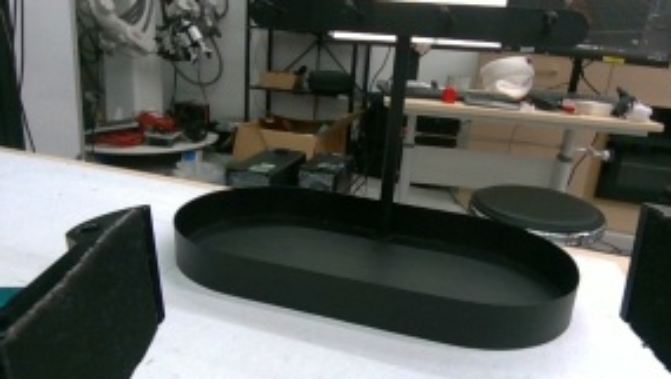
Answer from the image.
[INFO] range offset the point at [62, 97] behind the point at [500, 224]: 1.9 meters.
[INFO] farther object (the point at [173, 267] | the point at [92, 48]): The point at [92, 48].
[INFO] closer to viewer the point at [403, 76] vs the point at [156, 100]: The point at [403, 76].
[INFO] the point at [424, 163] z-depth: 1.9 meters.
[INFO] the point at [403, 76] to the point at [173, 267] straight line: 0.2 meters.
